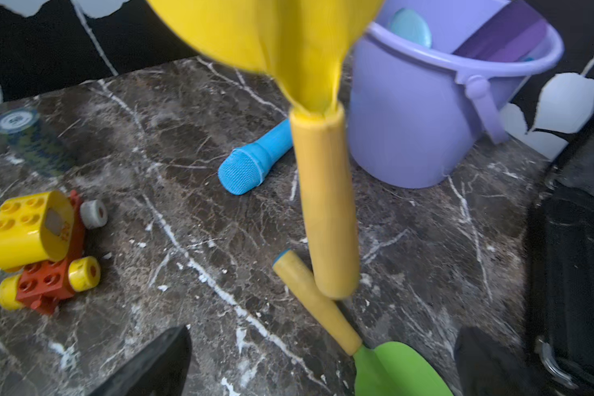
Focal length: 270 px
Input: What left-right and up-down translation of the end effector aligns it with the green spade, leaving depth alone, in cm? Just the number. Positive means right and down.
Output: 6.5, 15.7
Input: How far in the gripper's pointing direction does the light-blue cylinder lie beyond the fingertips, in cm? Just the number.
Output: 22.9
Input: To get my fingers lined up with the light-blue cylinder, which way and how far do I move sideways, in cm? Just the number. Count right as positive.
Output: -7.7
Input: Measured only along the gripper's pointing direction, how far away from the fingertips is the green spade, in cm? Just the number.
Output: 7.4
